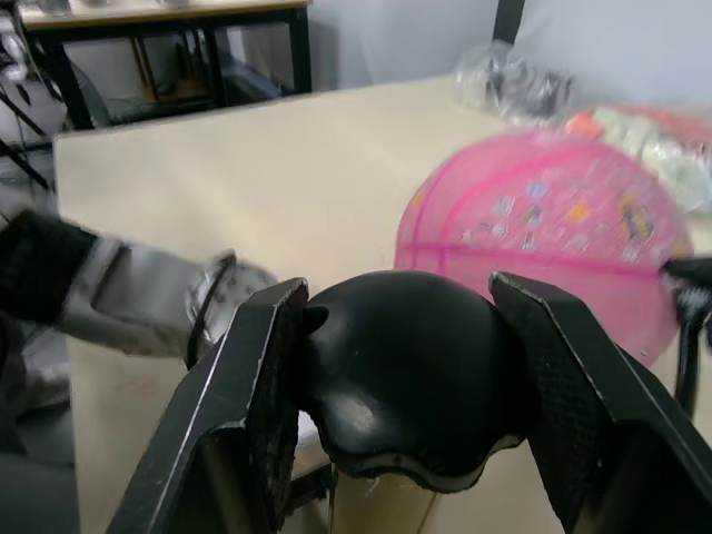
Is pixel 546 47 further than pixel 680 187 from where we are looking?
Yes

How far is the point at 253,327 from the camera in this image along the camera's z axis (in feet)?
0.24

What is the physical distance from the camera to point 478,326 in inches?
3.20

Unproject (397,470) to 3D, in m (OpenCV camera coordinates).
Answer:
(0.007, 0.032, 0.068)

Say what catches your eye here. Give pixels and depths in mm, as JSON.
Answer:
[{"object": "black T-handle", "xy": [406, 384], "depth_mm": 71}]

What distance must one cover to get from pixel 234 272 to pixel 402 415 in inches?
8.08

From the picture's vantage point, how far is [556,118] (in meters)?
0.64

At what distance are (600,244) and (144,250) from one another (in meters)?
0.25

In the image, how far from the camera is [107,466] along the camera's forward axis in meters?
0.26

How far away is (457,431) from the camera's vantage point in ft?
0.22

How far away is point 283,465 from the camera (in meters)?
0.07

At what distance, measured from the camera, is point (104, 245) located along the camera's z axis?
0.811 feet

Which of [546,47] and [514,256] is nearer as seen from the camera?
[514,256]

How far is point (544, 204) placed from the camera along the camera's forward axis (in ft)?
0.72

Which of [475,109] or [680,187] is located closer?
[680,187]

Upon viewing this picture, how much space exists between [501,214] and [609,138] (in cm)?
41.5

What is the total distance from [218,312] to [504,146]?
0.19 meters

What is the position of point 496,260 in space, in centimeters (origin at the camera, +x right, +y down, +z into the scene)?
(7.2, -0.2, 22.2)
